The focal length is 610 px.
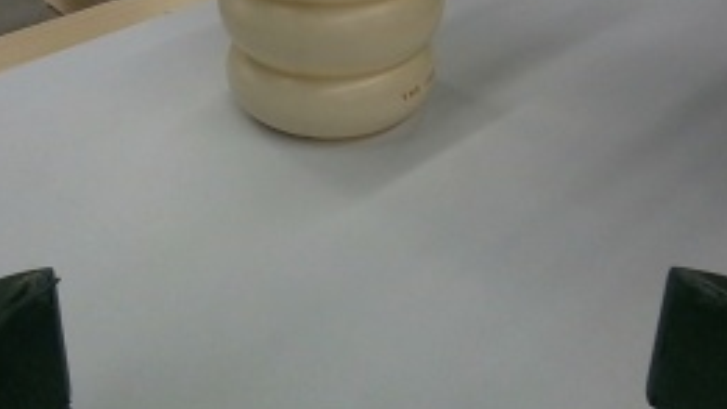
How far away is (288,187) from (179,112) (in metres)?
0.083

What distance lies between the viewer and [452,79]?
34.2 cm

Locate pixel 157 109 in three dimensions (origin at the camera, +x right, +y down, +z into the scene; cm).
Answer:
(-10.7, -4.9, 30.8)

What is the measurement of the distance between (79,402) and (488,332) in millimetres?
138

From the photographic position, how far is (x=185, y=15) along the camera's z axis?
39.1 centimetres

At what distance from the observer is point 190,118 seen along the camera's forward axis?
11.94 inches

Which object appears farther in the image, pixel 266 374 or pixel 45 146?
pixel 45 146

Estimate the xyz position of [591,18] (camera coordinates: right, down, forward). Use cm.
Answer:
(14.5, -11.9, 40.9)

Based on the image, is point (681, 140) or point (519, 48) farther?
point (519, 48)

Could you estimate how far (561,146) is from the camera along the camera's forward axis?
0.300 metres

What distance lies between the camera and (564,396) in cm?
19.5

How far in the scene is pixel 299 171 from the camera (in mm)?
275

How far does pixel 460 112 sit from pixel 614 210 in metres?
0.091

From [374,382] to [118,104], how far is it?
0.207 metres

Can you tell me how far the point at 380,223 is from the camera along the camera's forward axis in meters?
0.252

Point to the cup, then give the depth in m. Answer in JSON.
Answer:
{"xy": [332, 23], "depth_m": 0.249}

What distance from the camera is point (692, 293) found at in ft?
0.276

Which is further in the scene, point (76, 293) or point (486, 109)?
point (486, 109)
